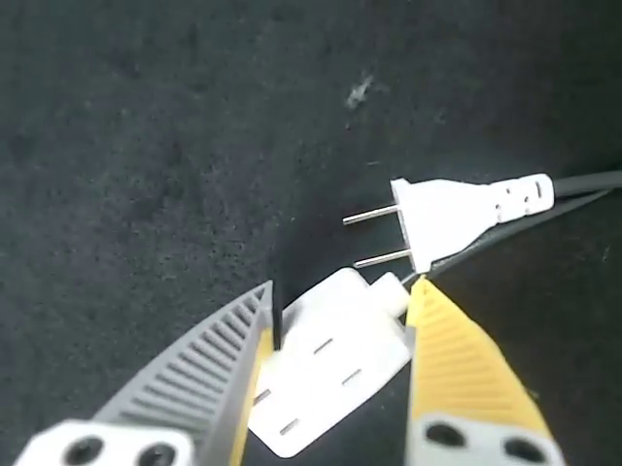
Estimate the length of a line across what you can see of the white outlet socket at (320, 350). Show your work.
Actual span ≈ 3.2 cm
Endpoints: (286, 309), (364, 402)
Span in pixels = √((364 - 286)² + (402 - 309)²) = 121 px
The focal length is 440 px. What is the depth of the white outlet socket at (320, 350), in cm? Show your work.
Depth = focal length · actual span / span in pixels = 440 · 3.2 / 121 = 11.6 cm
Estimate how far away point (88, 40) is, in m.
0.116
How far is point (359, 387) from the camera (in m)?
0.118
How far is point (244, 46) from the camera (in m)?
0.114
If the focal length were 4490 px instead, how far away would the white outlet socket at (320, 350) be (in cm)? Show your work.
Depth = focal length · actual span / span in pixels = 4490 · 3.2 / 121 = 118.7 cm
